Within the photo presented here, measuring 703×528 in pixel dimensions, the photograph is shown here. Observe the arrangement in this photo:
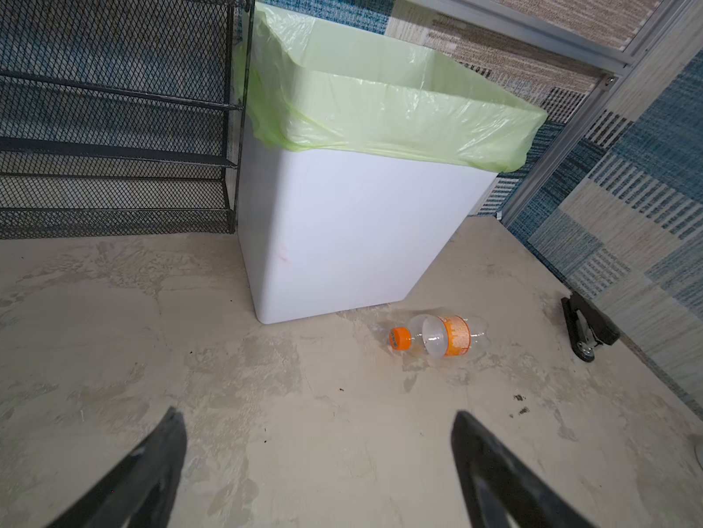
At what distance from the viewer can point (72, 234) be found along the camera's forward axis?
0.398 metres

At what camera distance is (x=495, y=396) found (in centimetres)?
47.5

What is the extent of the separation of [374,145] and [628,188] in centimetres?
71.4

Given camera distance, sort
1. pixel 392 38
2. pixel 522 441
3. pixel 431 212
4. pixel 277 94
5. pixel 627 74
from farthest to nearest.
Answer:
pixel 627 74
pixel 522 441
pixel 392 38
pixel 431 212
pixel 277 94

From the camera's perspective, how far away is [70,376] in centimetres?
29.3

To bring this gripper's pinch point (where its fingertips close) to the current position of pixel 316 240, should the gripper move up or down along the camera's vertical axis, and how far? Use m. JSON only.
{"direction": "up", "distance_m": 0.073}

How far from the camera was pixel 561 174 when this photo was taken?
0.800m

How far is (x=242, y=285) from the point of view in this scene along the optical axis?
0.446 m

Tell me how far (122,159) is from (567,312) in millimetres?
855

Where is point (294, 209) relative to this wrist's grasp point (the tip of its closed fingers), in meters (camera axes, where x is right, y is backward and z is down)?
(-0.045, -0.185, -0.098)

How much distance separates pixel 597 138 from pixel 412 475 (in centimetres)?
78.7

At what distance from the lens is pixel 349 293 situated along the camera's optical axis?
0.440m

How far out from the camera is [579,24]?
0.568 m

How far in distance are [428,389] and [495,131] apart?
322mm

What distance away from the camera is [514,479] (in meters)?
0.073

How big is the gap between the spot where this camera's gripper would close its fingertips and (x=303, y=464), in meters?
0.282

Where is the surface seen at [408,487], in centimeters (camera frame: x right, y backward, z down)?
(6.2, -35.0, 23.6)

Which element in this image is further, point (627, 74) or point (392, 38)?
point (627, 74)

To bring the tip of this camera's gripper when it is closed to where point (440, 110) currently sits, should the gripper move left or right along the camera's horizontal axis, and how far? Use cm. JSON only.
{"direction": "right", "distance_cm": 8.8}

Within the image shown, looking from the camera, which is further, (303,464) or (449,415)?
(449,415)

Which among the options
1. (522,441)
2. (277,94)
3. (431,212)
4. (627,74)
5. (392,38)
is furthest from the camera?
(627,74)

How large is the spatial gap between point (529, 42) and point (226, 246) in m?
0.600

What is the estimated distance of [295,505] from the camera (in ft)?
0.982

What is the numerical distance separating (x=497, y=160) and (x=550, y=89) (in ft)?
1.551

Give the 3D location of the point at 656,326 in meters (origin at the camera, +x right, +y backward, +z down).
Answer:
(0.616, -0.684, 0.118)

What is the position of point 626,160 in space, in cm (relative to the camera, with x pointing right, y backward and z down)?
(57.7, -69.3, -20.7)

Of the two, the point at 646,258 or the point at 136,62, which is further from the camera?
the point at 646,258
